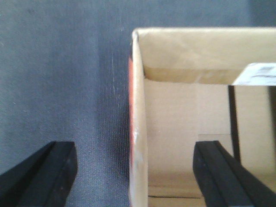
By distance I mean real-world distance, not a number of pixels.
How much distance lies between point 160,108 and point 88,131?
98mm

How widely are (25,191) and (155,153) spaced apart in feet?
0.680

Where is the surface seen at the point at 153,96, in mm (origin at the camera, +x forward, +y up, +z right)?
(269, -3, 26)

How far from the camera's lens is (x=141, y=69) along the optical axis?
0.146 m

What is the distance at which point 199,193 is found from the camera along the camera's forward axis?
0.246m

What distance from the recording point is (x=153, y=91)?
0.270m

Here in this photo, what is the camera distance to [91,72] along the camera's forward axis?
11.29 inches

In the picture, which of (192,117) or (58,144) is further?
(192,117)

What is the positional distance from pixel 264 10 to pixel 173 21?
0.390 ft

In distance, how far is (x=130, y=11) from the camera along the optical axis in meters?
0.293

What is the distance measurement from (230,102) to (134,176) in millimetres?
192

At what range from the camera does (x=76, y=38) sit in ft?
0.964

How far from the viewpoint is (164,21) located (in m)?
0.287

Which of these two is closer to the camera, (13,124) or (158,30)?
(158,30)

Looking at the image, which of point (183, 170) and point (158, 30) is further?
point (183, 170)

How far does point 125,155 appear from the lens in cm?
27.3

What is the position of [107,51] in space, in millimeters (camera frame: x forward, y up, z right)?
(289, 58, -34)

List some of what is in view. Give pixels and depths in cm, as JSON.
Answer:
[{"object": "open carton", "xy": [139, 130], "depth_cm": 13.3}]
